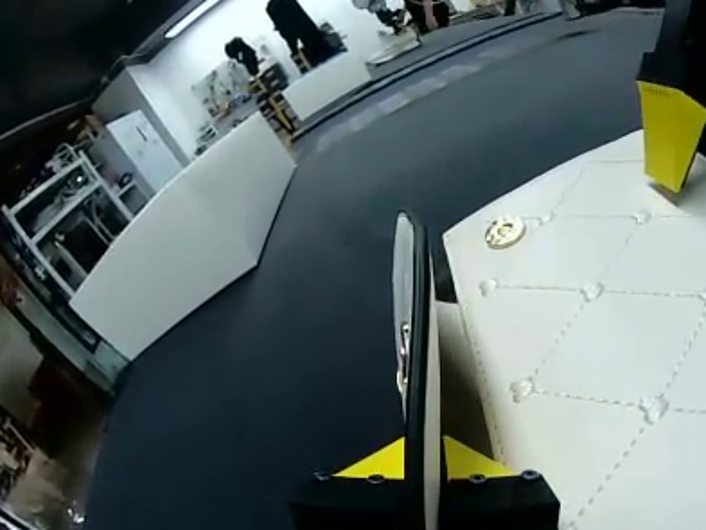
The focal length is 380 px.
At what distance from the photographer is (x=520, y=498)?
0.065 meters

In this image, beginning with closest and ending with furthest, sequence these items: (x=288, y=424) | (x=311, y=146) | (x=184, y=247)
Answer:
(x=288, y=424)
(x=184, y=247)
(x=311, y=146)

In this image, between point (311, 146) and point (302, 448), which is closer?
point (302, 448)

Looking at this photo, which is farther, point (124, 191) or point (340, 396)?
point (124, 191)

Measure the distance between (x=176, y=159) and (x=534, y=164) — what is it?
5.925 m

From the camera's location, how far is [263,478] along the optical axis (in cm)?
20.6

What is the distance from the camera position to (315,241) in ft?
1.367

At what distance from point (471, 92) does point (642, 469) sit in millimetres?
609

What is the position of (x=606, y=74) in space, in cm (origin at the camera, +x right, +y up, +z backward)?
(31.1, 26.5, -37.1)

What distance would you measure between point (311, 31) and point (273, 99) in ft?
3.839

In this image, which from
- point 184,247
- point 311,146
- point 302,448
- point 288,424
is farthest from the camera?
point 311,146

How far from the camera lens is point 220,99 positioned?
17.199ft

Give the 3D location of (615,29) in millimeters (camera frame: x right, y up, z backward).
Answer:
(498, 516, -535)

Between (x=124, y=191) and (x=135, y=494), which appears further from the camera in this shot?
(x=124, y=191)

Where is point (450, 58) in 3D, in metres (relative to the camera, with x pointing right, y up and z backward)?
(0.249, 0.606, -0.961)

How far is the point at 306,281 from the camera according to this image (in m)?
0.359

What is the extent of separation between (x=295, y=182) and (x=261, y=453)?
1.759 feet

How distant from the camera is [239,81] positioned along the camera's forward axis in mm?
5112

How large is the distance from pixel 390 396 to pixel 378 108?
76.7 centimetres

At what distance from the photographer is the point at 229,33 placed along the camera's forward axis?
4719 millimetres

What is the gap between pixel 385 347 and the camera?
9.06 inches

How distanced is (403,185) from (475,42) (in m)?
0.975

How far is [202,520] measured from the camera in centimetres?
20.6
